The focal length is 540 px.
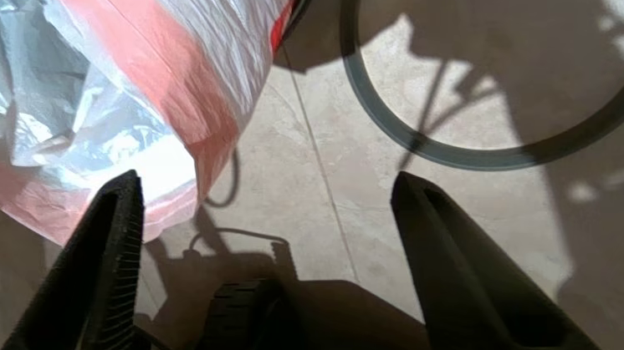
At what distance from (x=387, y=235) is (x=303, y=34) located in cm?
23.1

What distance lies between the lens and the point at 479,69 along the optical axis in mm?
502

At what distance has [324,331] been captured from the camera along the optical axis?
2.232 feet

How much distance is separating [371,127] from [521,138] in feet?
0.436

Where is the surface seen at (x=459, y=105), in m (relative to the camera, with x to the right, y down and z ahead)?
(0.131, -0.062, 0.520)

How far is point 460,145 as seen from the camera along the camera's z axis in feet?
1.756

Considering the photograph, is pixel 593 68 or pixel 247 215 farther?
pixel 247 215

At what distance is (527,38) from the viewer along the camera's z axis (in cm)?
48.3

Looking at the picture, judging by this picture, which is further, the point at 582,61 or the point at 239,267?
the point at 239,267

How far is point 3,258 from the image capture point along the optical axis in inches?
32.24

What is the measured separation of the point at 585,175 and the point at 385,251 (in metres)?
0.203

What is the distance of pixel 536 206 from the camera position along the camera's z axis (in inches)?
21.44

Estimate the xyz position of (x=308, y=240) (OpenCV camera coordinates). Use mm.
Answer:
(-7, 76, 630)

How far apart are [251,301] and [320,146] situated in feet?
0.620

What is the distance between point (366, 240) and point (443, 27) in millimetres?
236

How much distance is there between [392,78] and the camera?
52.3 centimetres

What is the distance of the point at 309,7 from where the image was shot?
0.515 meters

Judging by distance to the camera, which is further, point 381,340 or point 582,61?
point 381,340

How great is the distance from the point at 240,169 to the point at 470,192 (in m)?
0.244

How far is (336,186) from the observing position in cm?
58.9

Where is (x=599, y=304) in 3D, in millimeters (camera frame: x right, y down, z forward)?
(281, 130, 574)
